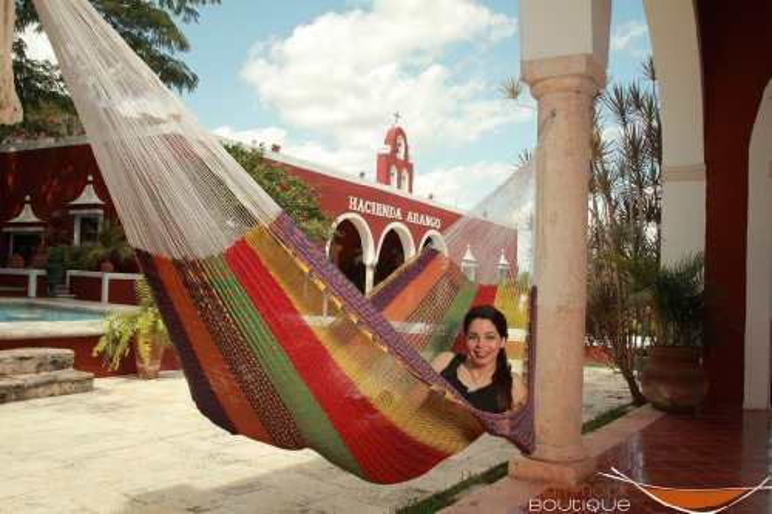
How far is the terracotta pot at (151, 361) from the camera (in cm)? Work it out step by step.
Edges: (151, 341), (151, 379)
True size ≈ 27.7 cm
Size in pixels = 379 - 341 = 38 px
Focal length ≈ 660 px
Depth = focal length · true size / size in pixels = 660 · 27.7 / 38 = 481.1 cm
